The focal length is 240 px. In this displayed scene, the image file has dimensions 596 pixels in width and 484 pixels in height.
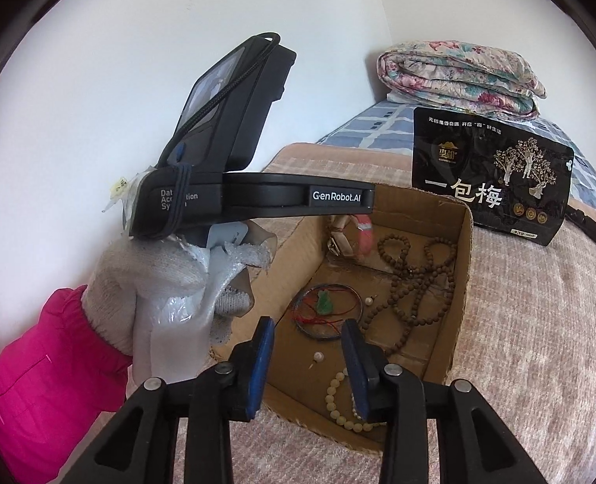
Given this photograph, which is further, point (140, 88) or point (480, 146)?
point (140, 88)

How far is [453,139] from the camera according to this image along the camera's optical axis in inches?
9.17

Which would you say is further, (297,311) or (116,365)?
(297,311)

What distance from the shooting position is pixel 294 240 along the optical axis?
0.254m

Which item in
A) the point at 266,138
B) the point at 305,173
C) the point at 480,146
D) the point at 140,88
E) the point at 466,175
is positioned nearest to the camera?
the point at 480,146

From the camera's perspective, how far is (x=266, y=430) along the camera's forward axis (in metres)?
0.166

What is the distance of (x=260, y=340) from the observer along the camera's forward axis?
92mm

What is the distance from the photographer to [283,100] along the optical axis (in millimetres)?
532

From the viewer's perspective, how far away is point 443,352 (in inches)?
5.60

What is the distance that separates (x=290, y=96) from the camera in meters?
0.543

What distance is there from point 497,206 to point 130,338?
39.4 cm

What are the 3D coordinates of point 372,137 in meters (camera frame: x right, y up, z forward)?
(0.201, 0.292, 0.598)

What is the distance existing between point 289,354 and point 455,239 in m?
0.234

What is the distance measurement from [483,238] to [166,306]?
0.347 meters

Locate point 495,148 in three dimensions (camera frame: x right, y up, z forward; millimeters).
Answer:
(238, 121, 203)

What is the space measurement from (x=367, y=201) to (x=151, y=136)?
0.369 meters

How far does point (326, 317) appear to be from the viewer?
232 mm

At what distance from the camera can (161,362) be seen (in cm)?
11.2

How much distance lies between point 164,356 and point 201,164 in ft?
0.350

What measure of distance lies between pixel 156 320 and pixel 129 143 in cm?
33.2

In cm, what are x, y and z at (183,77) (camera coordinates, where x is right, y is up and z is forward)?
(-20.3, 29.6, 31.9)

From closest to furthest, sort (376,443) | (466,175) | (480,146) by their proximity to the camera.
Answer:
(376,443) < (480,146) < (466,175)

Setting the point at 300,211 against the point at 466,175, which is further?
the point at 466,175
